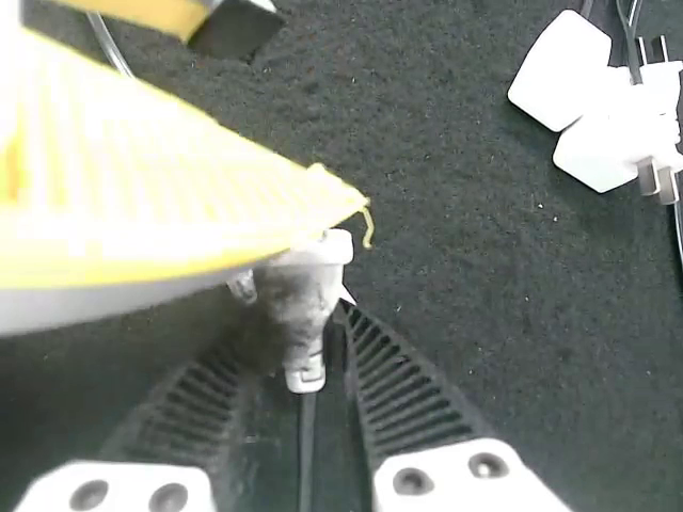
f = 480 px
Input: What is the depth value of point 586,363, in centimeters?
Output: 19.7cm
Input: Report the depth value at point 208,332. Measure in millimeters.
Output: 166mm
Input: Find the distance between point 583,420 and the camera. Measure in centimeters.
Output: 19.1cm
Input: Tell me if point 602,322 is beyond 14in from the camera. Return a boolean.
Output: False
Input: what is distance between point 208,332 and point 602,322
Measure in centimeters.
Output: 15.9cm
